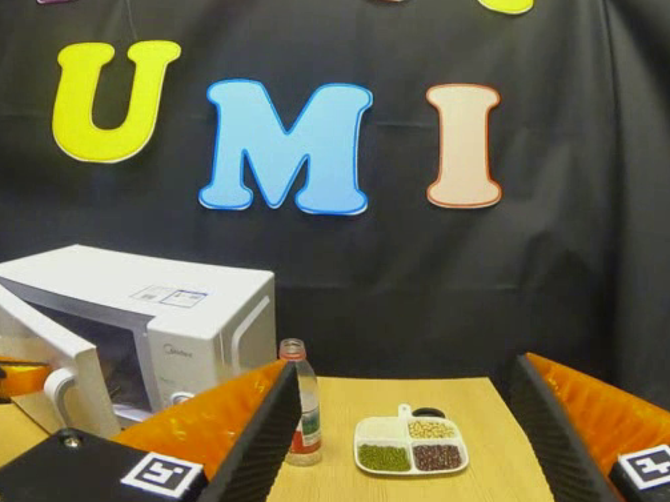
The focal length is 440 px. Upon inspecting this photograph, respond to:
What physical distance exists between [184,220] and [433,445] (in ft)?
2.182

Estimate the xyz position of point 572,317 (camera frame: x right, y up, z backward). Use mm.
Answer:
(512, -186, -835)

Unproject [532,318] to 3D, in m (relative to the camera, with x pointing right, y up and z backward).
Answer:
(0.431, -0.186, -0.878)

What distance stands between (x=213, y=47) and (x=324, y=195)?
1.433 ft

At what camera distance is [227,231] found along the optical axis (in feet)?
2.848

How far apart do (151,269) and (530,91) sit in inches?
33.49

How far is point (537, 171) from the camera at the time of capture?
82.5cm

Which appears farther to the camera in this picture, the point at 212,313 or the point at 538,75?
the point at 538,75

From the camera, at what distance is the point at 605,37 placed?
682 mm

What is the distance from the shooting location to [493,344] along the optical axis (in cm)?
89.6

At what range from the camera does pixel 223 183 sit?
2.786 feet

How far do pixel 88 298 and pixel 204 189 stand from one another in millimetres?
431

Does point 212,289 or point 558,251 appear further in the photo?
point 558,251

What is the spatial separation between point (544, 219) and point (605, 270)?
187mm

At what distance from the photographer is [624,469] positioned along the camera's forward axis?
0.065 metres

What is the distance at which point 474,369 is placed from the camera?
0.909 m

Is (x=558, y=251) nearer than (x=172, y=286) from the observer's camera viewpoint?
No

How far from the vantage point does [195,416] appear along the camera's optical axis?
117mm

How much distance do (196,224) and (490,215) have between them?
0.617 metres

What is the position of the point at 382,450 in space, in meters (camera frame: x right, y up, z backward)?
(0.053, -0.315, -0.530)

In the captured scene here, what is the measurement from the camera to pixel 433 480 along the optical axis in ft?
1.569
